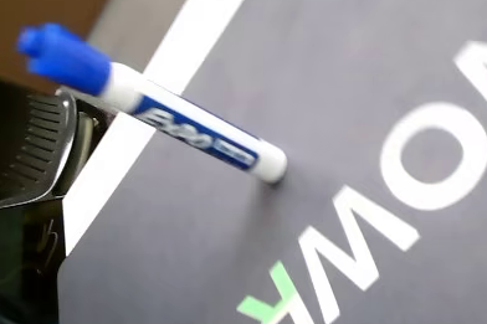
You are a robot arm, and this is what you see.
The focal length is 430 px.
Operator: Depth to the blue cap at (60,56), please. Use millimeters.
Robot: That's 144 millimeters.
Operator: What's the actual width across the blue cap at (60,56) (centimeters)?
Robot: roughly 1.7 centimeters
